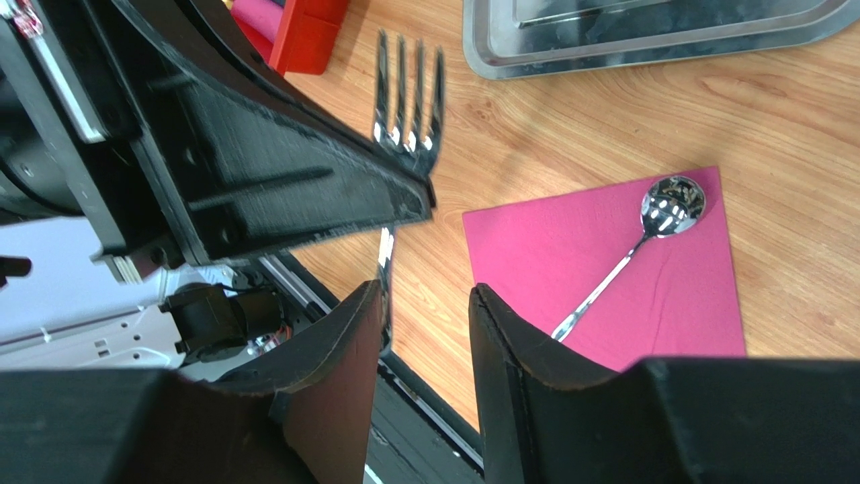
which way from the gripper is the napkin located at x=551, y=243 in the image, left or right?
Right

Say right or left: where are the gripper jaws relative to the spoon located at x=673, y=202 in the photo?
Left

